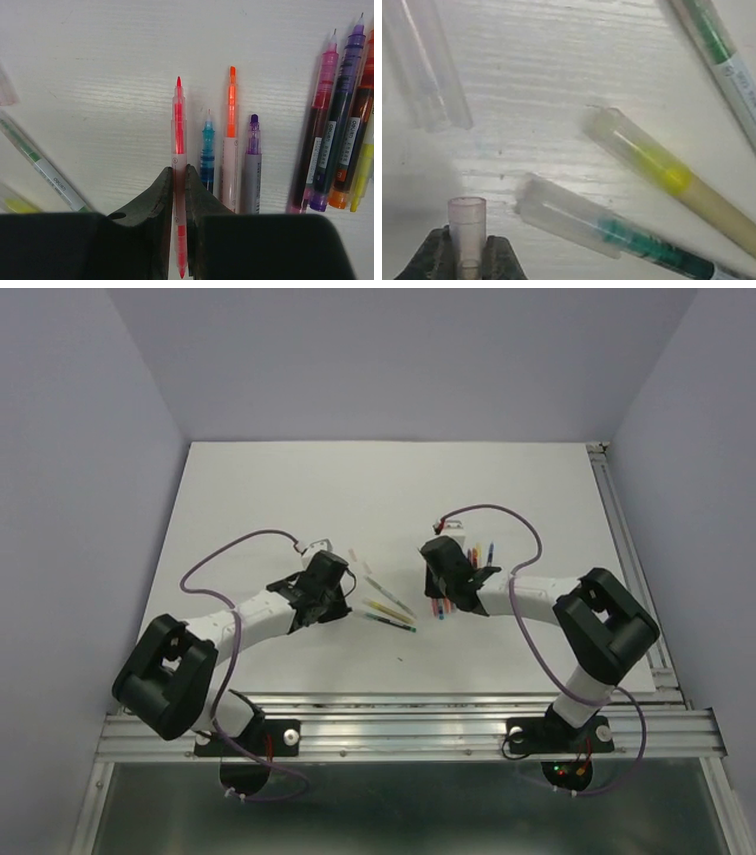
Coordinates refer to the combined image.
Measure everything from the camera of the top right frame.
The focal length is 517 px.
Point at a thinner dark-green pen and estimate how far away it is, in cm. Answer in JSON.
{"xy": [673, 257], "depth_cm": 19.0}
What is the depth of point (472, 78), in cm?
15.4
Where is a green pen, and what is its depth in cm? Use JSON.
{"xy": [726, 75], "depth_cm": 17.3}
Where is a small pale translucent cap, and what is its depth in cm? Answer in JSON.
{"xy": [466, 217], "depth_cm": 14.8}
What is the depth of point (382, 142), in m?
0.152
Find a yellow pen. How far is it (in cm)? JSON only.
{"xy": [693, 193], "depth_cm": 18.3}
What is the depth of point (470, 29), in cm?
14.9
